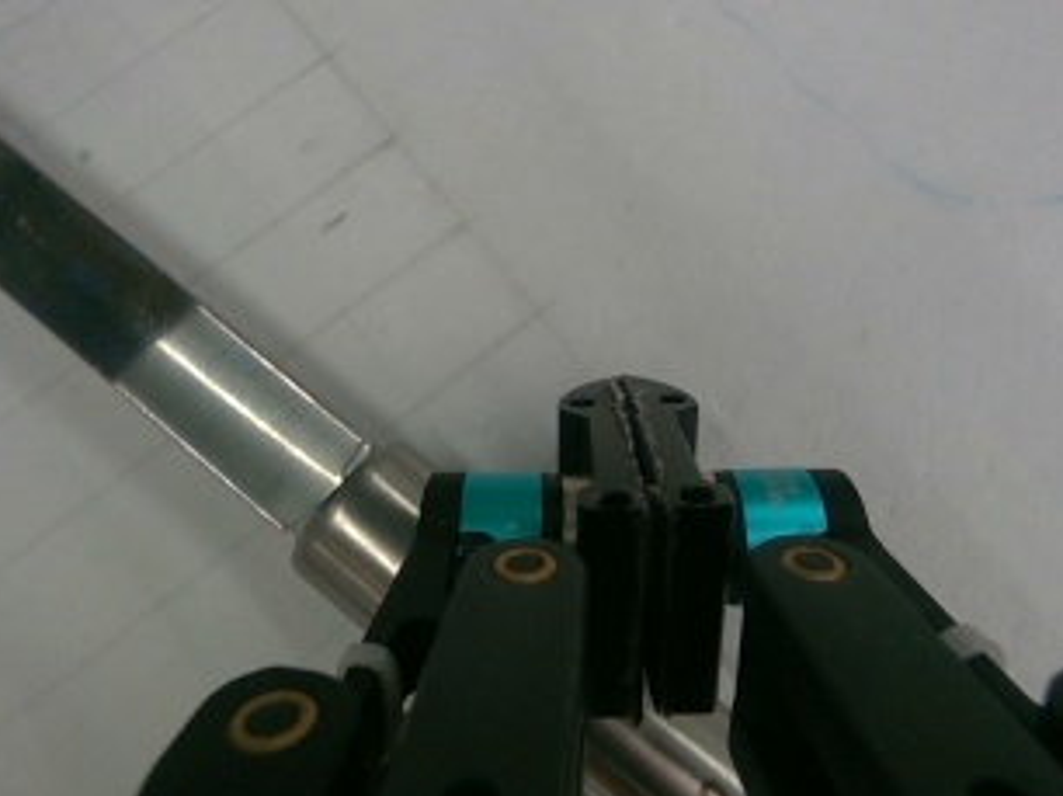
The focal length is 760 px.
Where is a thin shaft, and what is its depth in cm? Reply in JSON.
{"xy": [85, 283], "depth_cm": 11.8}
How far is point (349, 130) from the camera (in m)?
0.126
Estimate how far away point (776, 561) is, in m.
0.069
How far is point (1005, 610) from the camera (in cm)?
11.1
